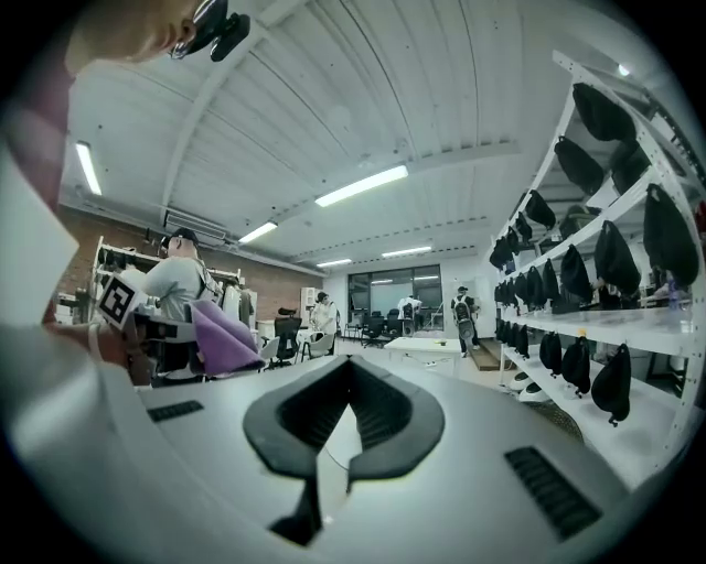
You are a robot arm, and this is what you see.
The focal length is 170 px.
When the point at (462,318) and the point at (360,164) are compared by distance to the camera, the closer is the point at (360,164).
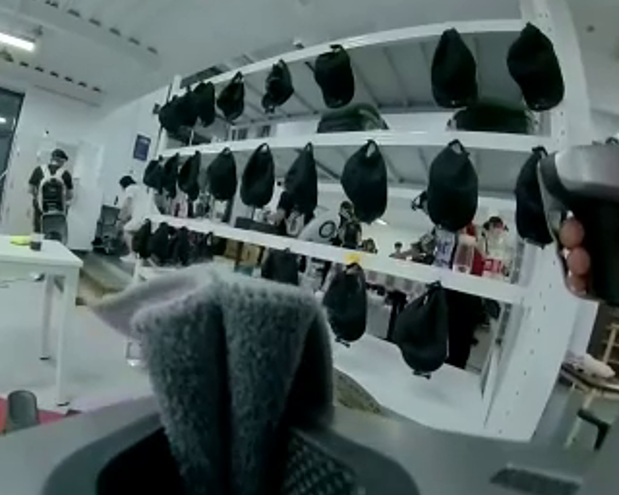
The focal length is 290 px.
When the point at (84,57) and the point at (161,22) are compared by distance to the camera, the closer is the point at (161,22).
